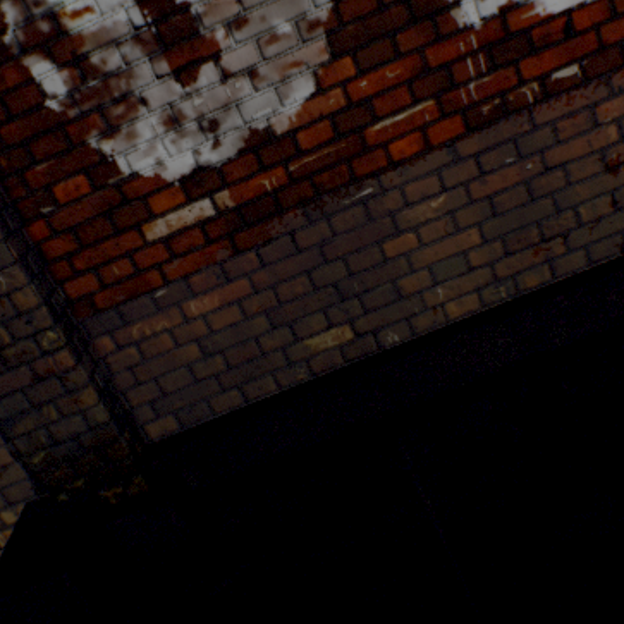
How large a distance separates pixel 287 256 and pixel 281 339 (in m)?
0.37

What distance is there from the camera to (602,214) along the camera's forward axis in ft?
7.72

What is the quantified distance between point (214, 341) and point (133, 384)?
1.33ft

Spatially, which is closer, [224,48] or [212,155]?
[224,48]

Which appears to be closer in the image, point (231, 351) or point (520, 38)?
point (520, 38)

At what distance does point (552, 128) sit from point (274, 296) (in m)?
1.28

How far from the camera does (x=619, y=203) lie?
234 cm

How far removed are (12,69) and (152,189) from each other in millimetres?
656

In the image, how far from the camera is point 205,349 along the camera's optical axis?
235 cm

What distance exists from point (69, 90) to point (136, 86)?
0.25 m

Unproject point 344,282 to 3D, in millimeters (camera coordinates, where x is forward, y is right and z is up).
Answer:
(2314, 126, 130)

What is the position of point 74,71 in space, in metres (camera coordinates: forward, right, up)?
(1.82, -0.86, 0.87)

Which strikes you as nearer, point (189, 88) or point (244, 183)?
point (189, 88)

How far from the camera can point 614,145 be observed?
224 centimetres

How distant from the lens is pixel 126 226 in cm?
208

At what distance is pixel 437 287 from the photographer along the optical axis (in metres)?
2.39

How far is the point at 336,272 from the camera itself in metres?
2.29

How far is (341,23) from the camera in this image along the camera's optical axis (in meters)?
1.89

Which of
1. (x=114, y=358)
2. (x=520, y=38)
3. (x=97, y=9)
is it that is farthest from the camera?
(x=114, y=358)

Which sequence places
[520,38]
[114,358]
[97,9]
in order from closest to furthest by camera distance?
1. [97,9]
2. [520,38]
3. [114,358]

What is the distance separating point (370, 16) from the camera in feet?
6.23

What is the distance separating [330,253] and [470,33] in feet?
3.19

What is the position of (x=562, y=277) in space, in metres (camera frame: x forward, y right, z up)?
(2.45, 1.04, 0.16)
